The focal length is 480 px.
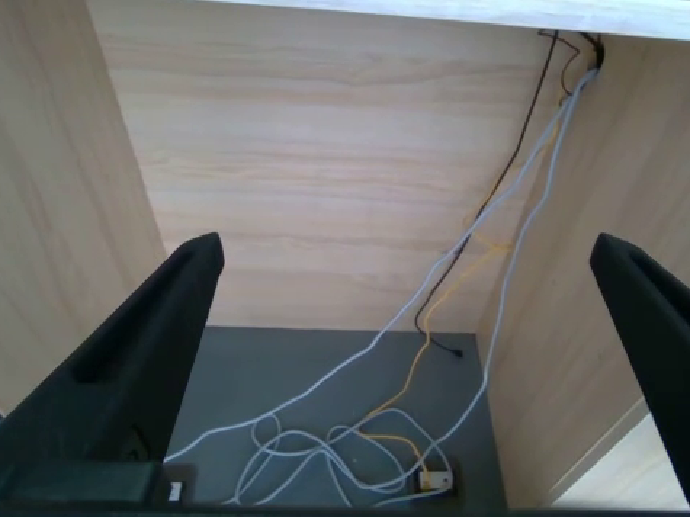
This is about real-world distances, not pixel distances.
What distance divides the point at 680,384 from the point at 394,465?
1.02 metres

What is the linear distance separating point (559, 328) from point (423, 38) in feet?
1.67

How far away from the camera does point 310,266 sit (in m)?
1.08

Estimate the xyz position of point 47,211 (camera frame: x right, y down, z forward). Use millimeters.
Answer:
(-367, -58, 636)

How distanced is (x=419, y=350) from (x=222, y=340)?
477mm

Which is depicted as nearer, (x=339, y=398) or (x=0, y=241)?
(x=0, y=241)

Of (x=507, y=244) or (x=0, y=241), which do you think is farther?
(x=507, y=244)

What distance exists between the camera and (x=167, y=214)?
3.239 ft

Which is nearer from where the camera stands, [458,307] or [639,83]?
[639,83]

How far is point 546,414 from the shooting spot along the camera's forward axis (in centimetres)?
83.0

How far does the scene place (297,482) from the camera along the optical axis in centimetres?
100.6

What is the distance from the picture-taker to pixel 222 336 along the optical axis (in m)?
1.21

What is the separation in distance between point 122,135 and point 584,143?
74.2 centimetres

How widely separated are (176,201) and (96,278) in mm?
250

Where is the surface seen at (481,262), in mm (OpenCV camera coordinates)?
(298, 10, 1052)

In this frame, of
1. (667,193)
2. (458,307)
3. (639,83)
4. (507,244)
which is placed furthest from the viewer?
(458,307)

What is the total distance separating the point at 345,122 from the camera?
33.04 inches

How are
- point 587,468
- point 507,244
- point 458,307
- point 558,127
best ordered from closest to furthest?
point 587,468, point 558,127, point 507,244, point 458,307

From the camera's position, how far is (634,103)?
24.71 inches

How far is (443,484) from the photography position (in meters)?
1.00

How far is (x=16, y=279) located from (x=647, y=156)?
30.09 inches

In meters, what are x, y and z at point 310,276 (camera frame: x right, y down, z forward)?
(-0.076, 0.044, 1.107)

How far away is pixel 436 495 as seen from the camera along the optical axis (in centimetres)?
98.8
